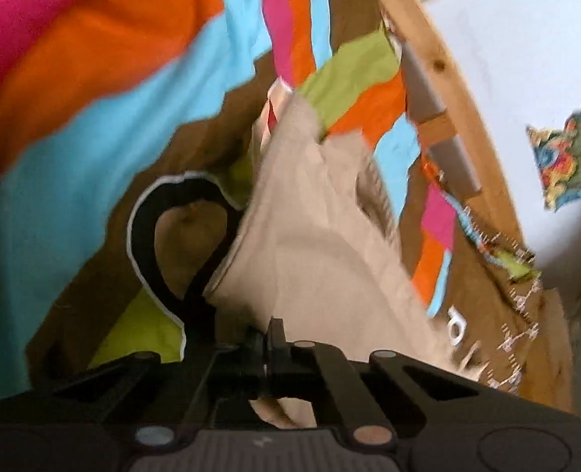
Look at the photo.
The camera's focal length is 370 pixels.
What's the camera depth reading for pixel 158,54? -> I'd say 15.3 cm.
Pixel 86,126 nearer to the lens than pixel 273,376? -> Nope
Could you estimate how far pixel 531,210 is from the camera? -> Approximately 74.4 cm.
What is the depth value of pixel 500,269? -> Its depth is about 66.2 cm.
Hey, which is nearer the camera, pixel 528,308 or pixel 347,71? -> Pixel 347,71 is closer.
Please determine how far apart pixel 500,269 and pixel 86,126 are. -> Estimated: 74.0 cm.
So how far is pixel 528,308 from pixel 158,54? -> approx 77.3 cm
